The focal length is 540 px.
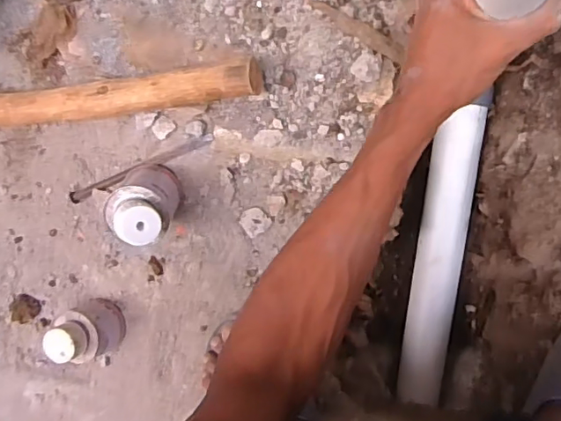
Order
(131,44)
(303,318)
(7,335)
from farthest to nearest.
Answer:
(7,335), (131,44), (303,318)

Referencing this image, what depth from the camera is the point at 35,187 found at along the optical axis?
68.3 cm

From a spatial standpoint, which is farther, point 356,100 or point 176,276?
point 176,276

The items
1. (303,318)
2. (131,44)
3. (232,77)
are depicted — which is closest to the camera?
(303,318)

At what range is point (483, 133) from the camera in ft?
2.170

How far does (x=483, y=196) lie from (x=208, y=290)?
14.37 inches

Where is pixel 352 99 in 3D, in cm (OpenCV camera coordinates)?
(7.9, -11.8, 58.2)

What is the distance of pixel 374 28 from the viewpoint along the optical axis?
0.559 meters

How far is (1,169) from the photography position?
2.259ft

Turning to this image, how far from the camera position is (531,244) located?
597 millimetres

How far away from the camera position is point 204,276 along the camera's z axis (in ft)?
2.136

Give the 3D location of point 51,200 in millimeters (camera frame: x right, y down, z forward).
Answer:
(-281, -11, 683)

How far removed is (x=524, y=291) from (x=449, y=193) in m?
0.147

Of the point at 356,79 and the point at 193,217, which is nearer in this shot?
the point at 356,79

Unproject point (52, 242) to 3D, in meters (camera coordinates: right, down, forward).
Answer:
(-0.285, 0.041, 0.692)

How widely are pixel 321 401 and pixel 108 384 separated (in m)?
0.271

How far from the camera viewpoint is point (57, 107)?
1.918 ft

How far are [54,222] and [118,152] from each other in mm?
130

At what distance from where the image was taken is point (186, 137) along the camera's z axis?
2.010 ft

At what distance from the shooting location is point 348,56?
57.1 centimetres

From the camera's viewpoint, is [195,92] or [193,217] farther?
[193,217]

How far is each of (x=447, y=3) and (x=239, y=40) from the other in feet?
0.868

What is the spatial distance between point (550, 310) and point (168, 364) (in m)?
0.460
